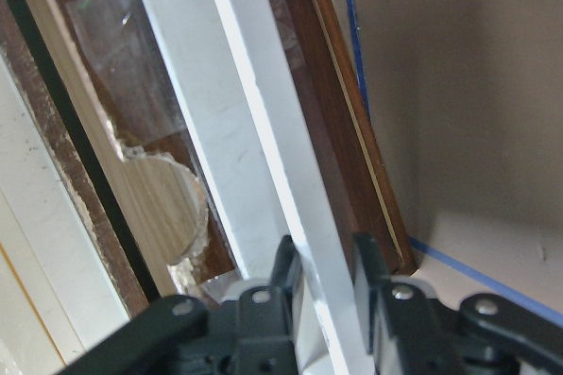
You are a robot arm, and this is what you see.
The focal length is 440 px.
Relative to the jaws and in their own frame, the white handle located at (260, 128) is 2.1 cm left, 4.9 cm up and 2.0 cm back.
